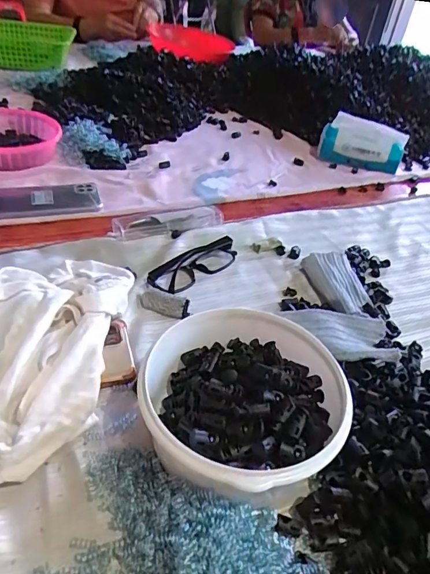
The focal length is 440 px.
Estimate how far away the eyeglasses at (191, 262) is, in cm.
57.3
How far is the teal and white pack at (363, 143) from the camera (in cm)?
89.5
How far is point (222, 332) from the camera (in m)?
0.323
